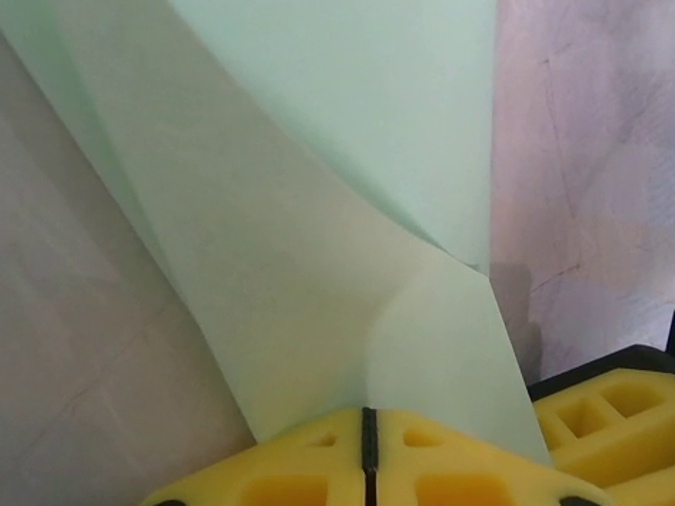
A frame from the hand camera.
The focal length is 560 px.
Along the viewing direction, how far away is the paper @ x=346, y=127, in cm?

7.8

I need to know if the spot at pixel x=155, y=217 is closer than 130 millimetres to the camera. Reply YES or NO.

YES.

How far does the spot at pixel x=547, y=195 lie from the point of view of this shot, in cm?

12.8

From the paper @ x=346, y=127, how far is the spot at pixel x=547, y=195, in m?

0.069

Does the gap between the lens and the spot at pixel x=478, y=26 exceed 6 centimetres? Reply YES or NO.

YES.

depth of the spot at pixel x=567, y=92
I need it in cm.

12.4

